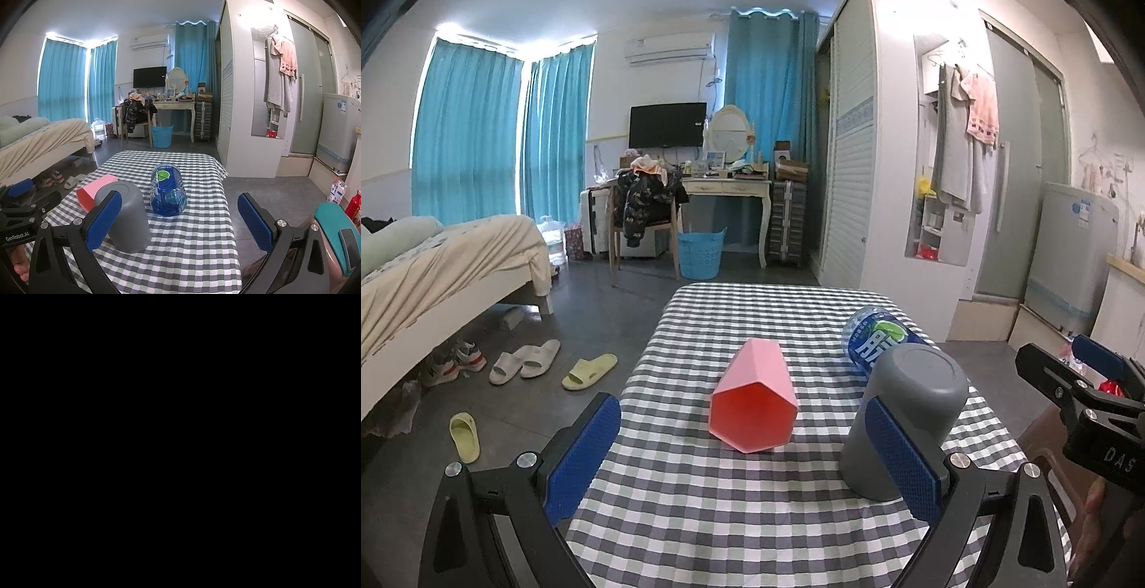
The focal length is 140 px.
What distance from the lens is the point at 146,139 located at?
2.58m

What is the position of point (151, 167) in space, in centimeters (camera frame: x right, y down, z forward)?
(-9.8, 5.1, 45.1)

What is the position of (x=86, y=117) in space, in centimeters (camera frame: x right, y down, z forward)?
(-262.1, -94.8, 312.7)

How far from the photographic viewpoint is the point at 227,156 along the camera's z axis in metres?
1.31

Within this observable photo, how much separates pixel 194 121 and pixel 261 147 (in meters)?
1.40

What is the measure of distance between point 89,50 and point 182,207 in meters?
4.50

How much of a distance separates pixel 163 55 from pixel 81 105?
2435 millimetres

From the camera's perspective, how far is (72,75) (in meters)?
2.26

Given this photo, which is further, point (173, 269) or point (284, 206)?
point (284, 206)

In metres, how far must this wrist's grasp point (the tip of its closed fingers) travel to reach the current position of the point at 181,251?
0.13

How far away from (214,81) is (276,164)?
1.92 m

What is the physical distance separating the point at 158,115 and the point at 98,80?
80.76 inches

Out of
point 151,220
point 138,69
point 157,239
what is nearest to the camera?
point 157,239

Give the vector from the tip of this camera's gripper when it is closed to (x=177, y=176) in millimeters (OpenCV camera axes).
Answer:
(-8, 15, 154)

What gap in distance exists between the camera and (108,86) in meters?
2.90

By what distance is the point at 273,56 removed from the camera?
0.83 meters

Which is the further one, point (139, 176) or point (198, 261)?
point (139, 176)

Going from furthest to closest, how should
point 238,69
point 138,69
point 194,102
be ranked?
point 138,69 → point 194,102 → point 238,69

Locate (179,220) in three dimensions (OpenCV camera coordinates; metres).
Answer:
(-0.002, 0.130, 0.241)

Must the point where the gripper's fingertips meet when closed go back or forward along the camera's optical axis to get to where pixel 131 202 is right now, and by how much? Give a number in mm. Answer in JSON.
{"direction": "forward", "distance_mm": 24}

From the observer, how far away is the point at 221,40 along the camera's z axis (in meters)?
1.59

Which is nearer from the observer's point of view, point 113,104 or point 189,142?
point 189,142

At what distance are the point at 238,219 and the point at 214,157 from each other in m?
1.11

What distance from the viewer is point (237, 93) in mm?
1075

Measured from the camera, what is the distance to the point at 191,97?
93.81 inches

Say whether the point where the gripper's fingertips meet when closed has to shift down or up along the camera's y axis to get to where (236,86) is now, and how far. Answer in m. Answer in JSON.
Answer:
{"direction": "up", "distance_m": 0.603}

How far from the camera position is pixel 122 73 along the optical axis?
2.67 meters
